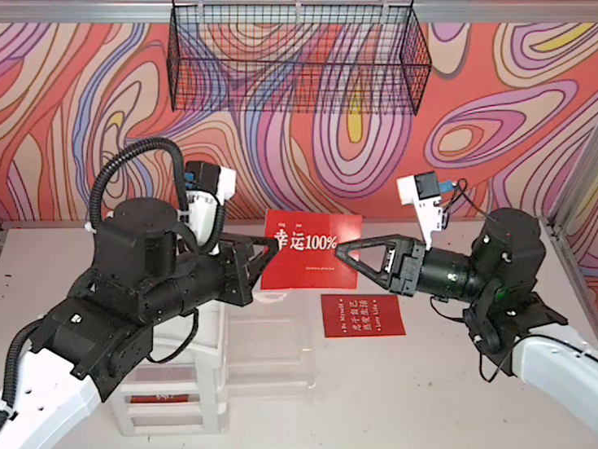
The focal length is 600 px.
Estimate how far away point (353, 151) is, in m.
1.146
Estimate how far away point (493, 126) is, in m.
1.111
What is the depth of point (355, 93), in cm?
105.4
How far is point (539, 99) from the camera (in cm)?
105.8
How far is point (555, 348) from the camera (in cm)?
59.0
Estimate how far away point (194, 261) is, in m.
0.597
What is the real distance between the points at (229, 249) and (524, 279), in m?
0.324
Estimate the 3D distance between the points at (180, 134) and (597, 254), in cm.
83.3
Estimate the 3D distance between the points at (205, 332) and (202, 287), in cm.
23.3
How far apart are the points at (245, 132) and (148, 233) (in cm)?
65.6
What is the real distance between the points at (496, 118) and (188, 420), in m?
0.771
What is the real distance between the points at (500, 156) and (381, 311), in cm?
38.9
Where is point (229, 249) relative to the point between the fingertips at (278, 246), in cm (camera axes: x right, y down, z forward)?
-5.3, 0.9, -9.7
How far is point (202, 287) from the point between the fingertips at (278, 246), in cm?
13.1
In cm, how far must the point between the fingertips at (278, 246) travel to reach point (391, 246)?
13.6
